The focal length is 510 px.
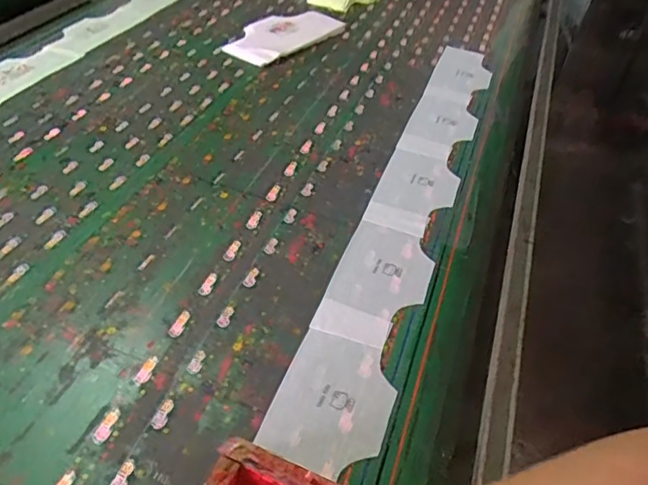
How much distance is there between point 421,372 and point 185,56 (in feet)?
2.979

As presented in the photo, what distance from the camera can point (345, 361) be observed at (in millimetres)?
665

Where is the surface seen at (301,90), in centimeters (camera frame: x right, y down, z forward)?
(-4.9, -33.2, 111.3)

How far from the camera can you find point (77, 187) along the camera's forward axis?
33.78 inches

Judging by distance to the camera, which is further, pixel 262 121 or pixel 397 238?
pixel 262 121

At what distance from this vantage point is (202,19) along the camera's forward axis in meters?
1.305

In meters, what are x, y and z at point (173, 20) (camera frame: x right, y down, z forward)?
(-0.381, -0.563, 1.293)

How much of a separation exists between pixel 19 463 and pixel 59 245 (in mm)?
327

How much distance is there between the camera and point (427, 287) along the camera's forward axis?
29.76 inches

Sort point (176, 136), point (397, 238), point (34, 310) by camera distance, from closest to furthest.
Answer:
point (34, 310) → point (397, 238) → point (176, 136)

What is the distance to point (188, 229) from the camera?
0.812 metres

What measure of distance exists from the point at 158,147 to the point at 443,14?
0.894m

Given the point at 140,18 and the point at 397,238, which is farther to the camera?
the point at 140,18

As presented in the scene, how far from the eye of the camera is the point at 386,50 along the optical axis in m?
1.265

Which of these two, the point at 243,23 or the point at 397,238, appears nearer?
the point at 397,238

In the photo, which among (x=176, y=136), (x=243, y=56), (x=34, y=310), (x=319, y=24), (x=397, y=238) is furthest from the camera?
(x=319, y=24)

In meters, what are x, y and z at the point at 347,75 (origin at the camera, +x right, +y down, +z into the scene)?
(0.053, -0.381, 1.166)

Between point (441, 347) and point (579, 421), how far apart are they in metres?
1.517

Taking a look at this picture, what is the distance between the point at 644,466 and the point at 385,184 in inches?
23.38

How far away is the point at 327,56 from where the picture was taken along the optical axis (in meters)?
1.228

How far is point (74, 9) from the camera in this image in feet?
4.236

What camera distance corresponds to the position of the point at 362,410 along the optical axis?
0.618 meters

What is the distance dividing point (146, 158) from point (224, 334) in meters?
0.413
